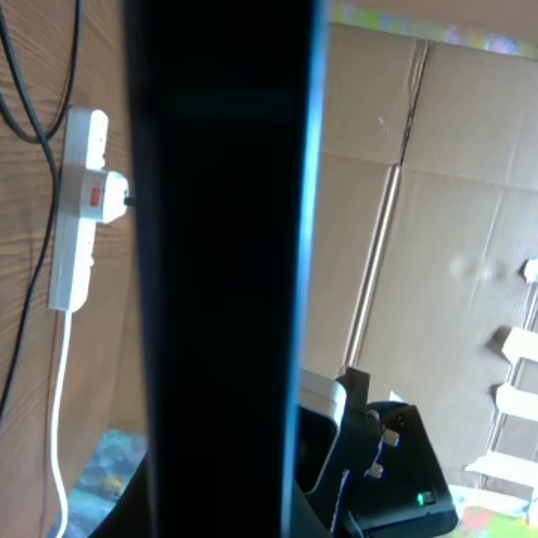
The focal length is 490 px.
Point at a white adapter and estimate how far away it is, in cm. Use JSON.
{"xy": [93, 193], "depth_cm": 45.7}
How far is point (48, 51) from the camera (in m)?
0.397
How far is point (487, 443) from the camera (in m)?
0.952
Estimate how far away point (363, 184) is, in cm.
86.5
